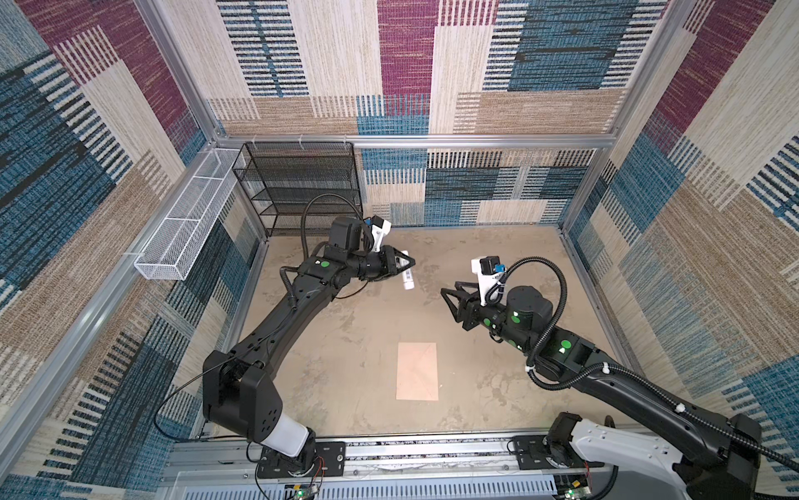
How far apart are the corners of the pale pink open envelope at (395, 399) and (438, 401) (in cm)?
11.5
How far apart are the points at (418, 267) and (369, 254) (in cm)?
44.6
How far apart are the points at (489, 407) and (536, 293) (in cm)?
44.3
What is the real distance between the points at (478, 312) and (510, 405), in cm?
37.0
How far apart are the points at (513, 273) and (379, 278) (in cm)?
29.0
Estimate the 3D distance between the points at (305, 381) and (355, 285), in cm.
33.5
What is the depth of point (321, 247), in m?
0.636
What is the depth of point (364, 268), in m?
0.675
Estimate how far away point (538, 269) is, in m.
1.107
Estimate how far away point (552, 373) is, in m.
0.509
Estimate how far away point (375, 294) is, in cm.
104.0
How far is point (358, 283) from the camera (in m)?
1.069
